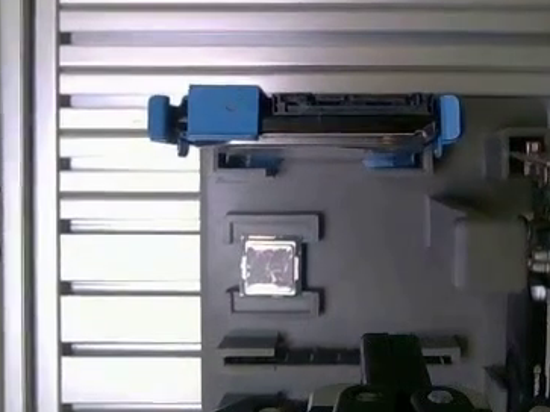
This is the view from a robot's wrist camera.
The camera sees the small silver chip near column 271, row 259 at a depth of 360 mm.
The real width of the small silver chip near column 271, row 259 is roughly 35 mm.
